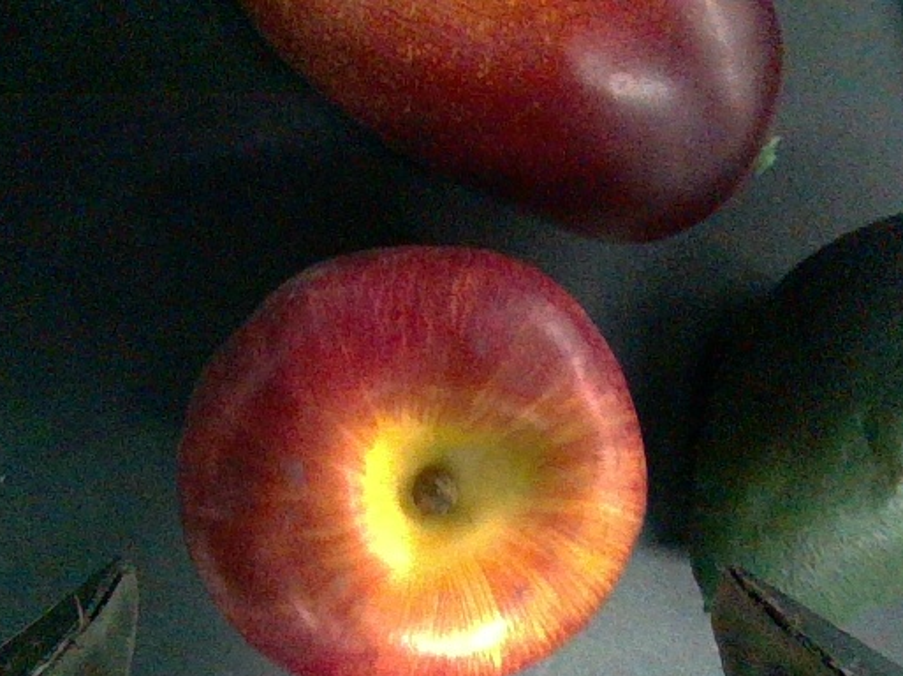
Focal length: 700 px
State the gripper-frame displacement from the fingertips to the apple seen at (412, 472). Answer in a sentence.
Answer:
Shift 0.1 cm to the left, 1.3 cm up and 1.0 cm forward.
